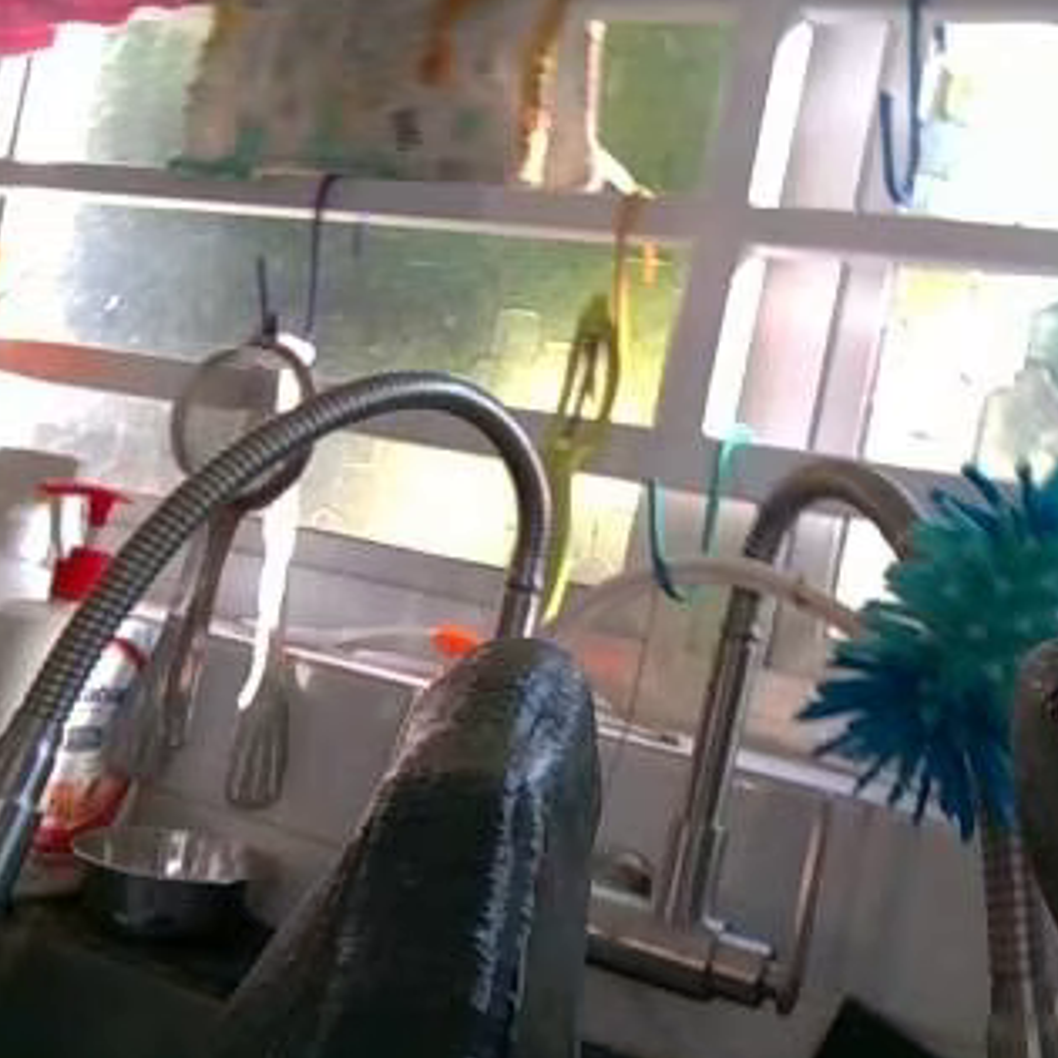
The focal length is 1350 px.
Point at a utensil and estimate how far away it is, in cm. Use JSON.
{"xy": [152, 881], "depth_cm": 59.0}
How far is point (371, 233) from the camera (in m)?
0.67
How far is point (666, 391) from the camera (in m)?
0.59
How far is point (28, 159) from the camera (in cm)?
78.5
